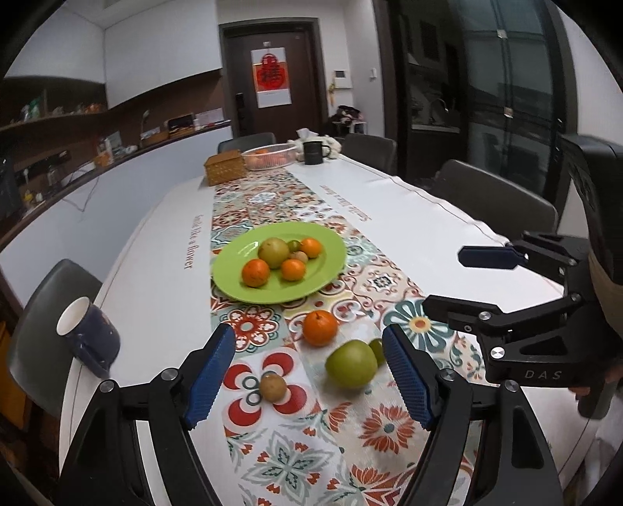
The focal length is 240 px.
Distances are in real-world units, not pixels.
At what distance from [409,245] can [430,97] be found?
293.1 cm

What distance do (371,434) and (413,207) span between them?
1.670ft

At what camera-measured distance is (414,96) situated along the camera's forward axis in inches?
81.39

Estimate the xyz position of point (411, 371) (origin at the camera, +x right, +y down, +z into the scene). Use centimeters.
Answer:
(3.9, 4.1, 7.9)

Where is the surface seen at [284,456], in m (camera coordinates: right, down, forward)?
(-0.022, 0.172, 0.164)

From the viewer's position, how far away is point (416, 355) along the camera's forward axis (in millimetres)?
86

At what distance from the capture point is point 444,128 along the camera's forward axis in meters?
1.93

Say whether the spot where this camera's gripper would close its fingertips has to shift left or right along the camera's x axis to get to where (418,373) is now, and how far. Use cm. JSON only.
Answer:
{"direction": "right", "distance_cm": 4.1}

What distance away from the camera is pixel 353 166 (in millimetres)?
888

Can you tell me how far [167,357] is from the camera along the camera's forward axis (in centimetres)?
25.8

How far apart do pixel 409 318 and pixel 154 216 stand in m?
0.83

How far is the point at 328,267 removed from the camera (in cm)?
35.4

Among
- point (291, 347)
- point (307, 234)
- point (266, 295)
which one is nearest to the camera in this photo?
point (291, 347)

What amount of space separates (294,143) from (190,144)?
112.0 cm

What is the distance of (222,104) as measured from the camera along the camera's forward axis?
170.2 cm

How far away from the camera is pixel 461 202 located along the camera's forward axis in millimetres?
514

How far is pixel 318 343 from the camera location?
0.25 metres

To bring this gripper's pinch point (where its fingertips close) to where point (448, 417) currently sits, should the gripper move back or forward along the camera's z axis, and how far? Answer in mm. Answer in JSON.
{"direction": "back", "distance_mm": 78}

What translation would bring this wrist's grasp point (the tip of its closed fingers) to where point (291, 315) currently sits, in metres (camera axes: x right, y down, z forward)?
(-0.022, 0.031, 0.175)

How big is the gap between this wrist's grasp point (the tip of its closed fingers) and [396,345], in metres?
0.05

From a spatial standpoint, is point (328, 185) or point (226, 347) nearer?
point (226, 347)

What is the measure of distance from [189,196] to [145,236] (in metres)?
0.29

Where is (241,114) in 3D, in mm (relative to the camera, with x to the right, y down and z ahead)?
(-664, -1487, 1960)

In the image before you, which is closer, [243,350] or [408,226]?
[243,350]

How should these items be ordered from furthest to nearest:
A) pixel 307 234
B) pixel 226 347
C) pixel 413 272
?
pixel 307 234 > pixel 413 272 > pixel 226 347

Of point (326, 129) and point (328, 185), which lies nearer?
point (328, 185)

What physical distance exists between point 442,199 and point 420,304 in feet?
1.36
